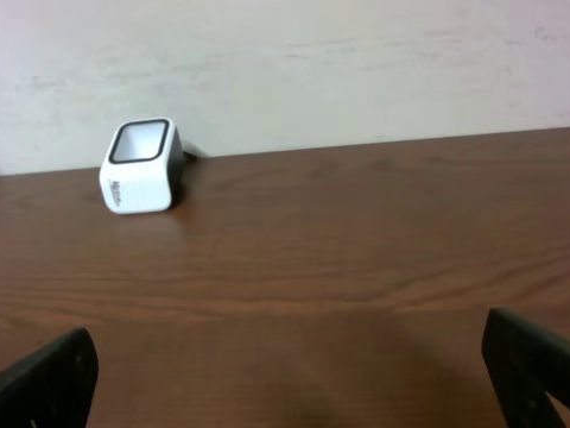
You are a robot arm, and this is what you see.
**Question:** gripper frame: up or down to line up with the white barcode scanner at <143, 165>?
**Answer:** Move the gripper down.

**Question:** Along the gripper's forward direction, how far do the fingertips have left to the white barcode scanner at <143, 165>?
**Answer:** About 0.377 m along the axis.

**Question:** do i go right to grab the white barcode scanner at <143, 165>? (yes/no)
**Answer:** no

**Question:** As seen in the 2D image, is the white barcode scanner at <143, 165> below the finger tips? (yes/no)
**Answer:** No.

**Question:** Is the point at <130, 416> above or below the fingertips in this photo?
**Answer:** In the photo, the point at <130, 416> is below the fingertips.

